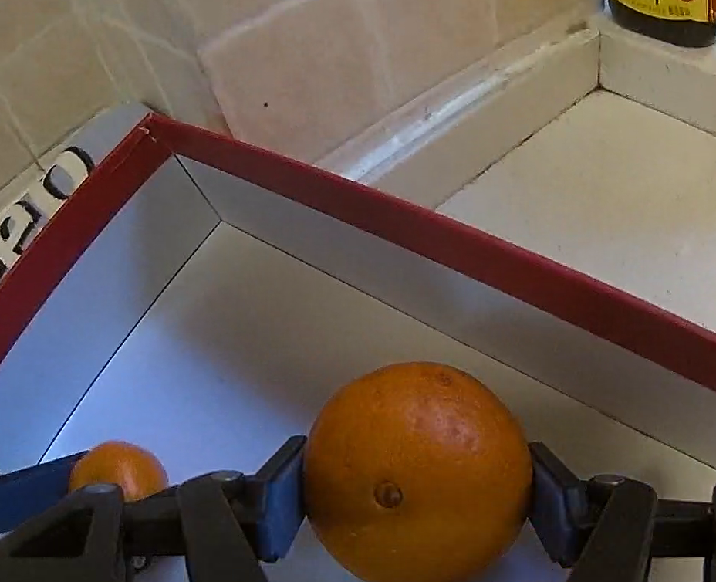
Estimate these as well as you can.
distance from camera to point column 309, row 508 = 0.117m
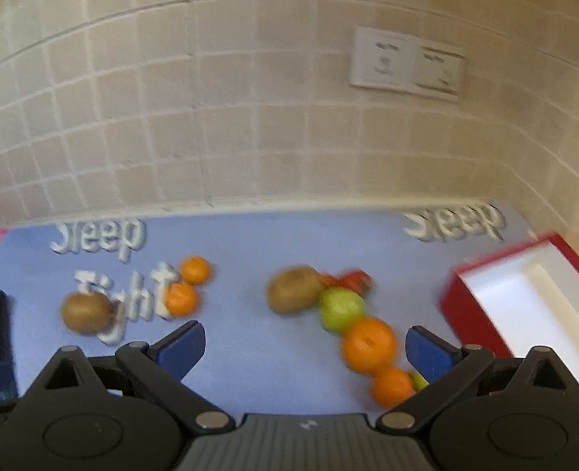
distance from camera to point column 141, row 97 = 0.400m
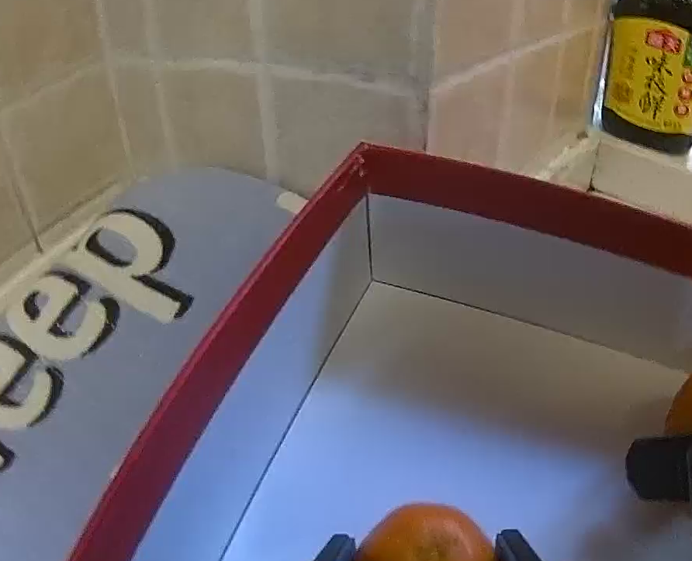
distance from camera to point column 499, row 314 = 0.221m
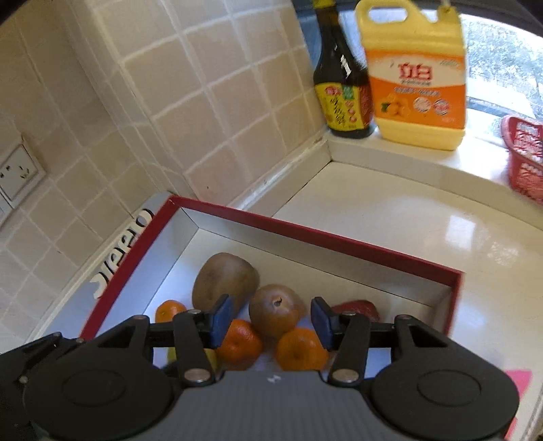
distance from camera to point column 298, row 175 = 0.344m
